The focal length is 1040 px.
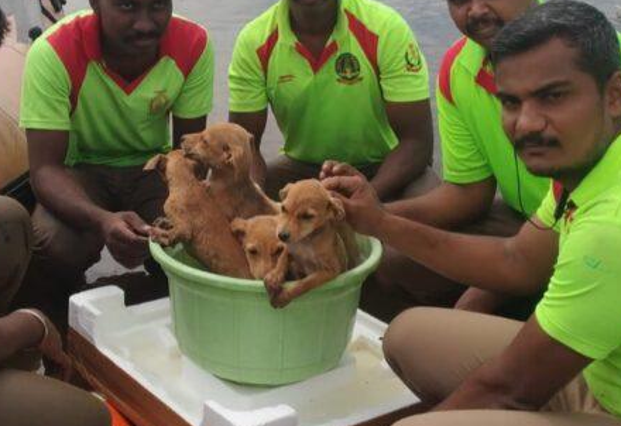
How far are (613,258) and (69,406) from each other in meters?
1.36

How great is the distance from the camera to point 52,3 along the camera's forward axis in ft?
19.2

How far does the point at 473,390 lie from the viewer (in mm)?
2506

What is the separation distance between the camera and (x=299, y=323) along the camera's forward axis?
2.80 m

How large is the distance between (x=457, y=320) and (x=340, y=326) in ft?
1.06

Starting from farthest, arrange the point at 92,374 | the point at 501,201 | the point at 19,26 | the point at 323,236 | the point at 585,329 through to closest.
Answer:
the point at 19,26, the point at 501,201, the point at 92,374, the point at 323,236, the point at 585,329

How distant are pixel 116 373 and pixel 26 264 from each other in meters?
0.50

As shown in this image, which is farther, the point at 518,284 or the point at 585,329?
the point at 518,284

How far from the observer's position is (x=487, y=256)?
9.29 ft

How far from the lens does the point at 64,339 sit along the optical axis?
3900 mm

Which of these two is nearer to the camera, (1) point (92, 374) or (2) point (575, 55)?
(2) point (575, 55)

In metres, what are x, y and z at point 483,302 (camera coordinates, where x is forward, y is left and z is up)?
(3.24, -0.52, -0.27)

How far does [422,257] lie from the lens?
284cm

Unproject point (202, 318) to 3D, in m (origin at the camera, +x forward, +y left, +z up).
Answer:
(2.86, 0.30, -0.29)

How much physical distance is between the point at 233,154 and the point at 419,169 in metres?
1.31

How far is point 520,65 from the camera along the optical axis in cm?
228

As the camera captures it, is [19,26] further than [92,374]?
Yes

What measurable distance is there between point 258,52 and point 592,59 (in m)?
1.98

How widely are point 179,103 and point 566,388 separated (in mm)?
1957

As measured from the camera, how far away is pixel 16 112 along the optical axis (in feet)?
14.0

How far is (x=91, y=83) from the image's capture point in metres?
3.88

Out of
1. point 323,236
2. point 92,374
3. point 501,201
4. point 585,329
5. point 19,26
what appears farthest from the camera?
point 19,26

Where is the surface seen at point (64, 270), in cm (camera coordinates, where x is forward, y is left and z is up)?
(405, 97, -22)
